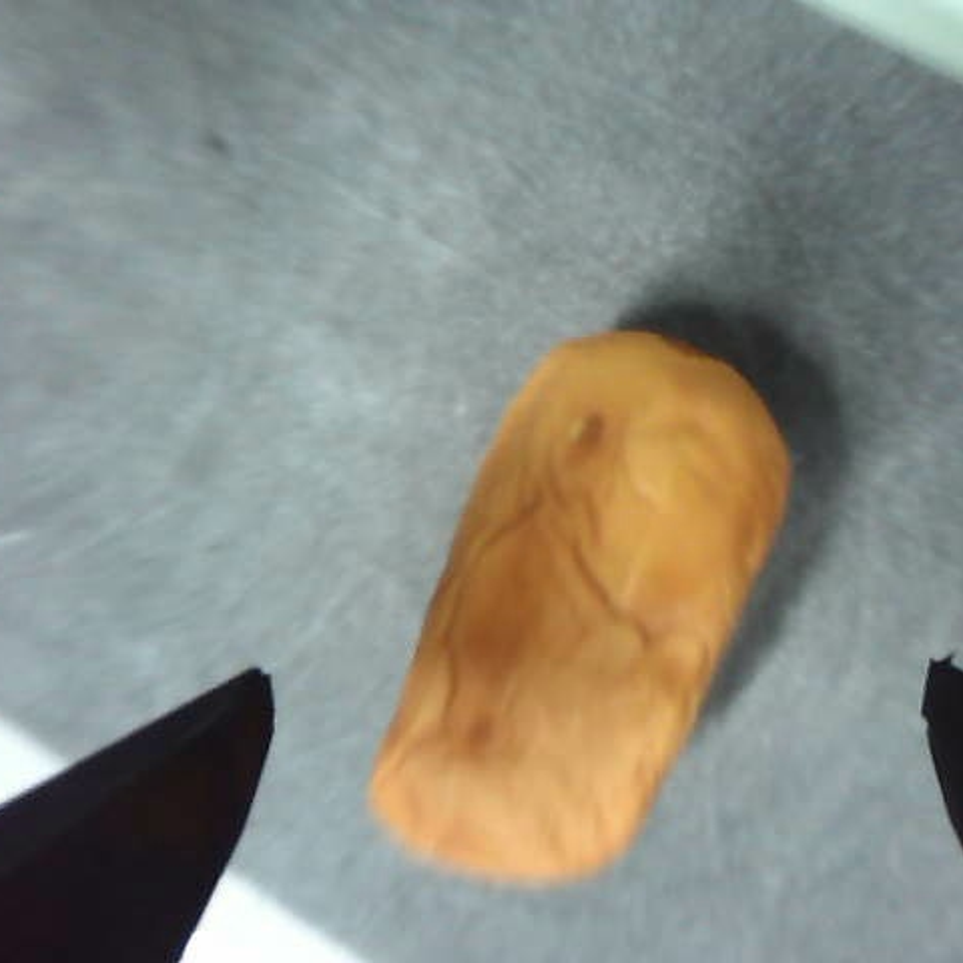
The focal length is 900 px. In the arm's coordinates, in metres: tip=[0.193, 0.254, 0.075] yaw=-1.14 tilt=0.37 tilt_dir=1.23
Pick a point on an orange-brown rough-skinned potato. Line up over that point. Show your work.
Orange-brown rough-skinned potato: pixel (624, 510)
Where the gripper would land: (611, 687)
Error right in the image ≈ 0.001 m
Error up in the image ≈ 0.025 m
Image right, in the arm's axes = (cos(yaw), sin(yaw)) = (cos(-1.14), sin(-1.14)) = (0.418, -0.909)
Image up, in the arm's axes = (-sin(yaw), cos(yaw)) = (0.909, 0.418)
Move = error right × image right + error up × image up = 0.001 × (0.418, -0.909) + 0.025 × (0.909, 0.418) = (0.023, 0.010) m
Target = tip + move = (0.193, 0.254) + (0.023, 0.010) = (0.216, 0.264) m
Length of the move = √(0.023² + 0.010²) = 0.025 m
Already lined up (within 0.02 m)? 0.025 ≥ 0.02, so no
